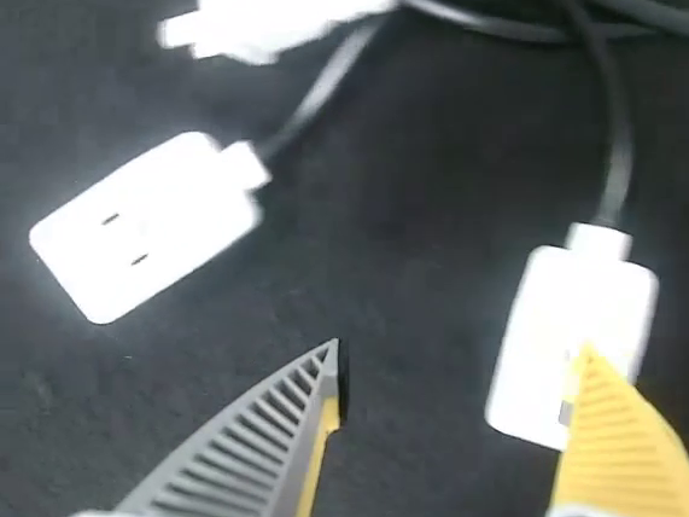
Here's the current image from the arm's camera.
Looking at a transparency of this image from its reverse side, is the white rectangular two-slot outlet socket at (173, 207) to the left or right?
right
Measuring x from the photo's centre, increasing to the right, is the white rectangular two-slot outlet socket's horizontal error positive or negative?
negative
